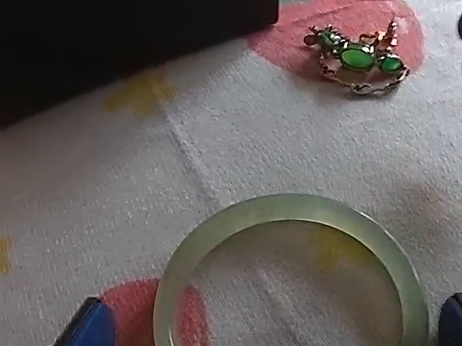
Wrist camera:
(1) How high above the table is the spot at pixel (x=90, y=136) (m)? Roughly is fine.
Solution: 0.00 m
